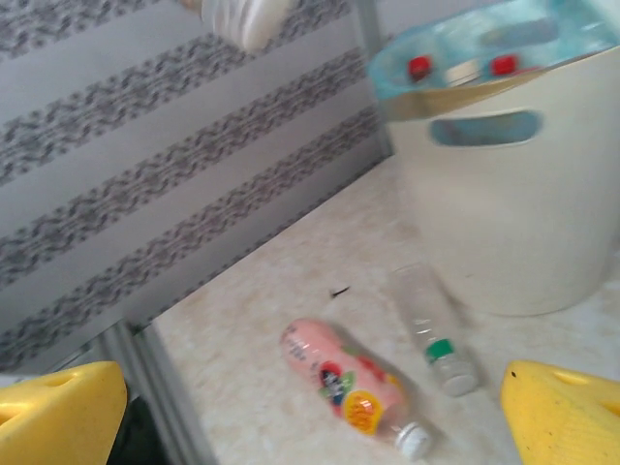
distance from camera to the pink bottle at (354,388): 0.387 m
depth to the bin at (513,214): 0.346 m
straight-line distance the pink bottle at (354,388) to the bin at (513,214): 0.229 m
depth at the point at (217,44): 0.652 m
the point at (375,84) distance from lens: 0.381 m
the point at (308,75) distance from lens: 0.772 m
